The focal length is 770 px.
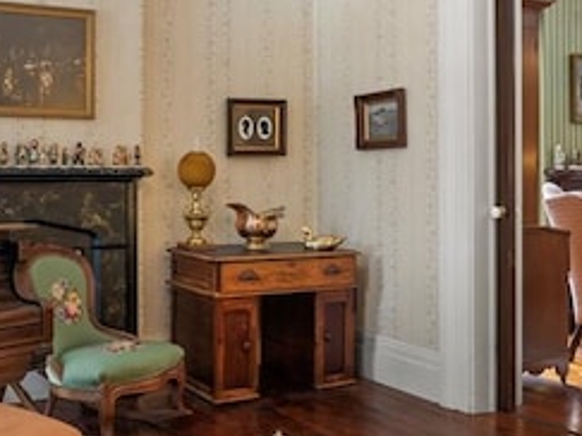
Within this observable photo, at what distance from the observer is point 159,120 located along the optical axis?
4669 millimetres

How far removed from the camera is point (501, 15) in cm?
422

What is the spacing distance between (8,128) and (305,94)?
207 cm

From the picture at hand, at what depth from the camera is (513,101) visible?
168 inches

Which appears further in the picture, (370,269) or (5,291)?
(370,269)

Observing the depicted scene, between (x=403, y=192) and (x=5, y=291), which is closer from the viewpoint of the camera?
(x=5, y=291)

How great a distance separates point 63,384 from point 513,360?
2.34 m

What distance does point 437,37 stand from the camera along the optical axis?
169 inches

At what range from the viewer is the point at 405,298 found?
180 inches

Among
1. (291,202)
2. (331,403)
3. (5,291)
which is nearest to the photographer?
(5,291)

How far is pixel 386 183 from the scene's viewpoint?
4.71m

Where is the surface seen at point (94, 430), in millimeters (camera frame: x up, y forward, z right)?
(-1016, 3592, -948)

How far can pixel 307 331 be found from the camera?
15.1ft

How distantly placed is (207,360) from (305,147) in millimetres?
1725

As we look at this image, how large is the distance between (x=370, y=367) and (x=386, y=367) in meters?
0.15

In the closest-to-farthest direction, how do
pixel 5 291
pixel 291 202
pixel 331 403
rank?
pixel 5 291 < pixel 331 403 < pixel 291 202

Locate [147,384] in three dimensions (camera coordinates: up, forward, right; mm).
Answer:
(-778, 3538, -681)

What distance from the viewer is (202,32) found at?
4.83m

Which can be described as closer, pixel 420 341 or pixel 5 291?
pixel 5 291

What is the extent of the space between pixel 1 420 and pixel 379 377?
2946mm

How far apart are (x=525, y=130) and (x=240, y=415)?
7.93ft

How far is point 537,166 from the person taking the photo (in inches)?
195

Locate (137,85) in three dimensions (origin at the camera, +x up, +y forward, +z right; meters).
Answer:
(0.79, 4.43, -0.91)
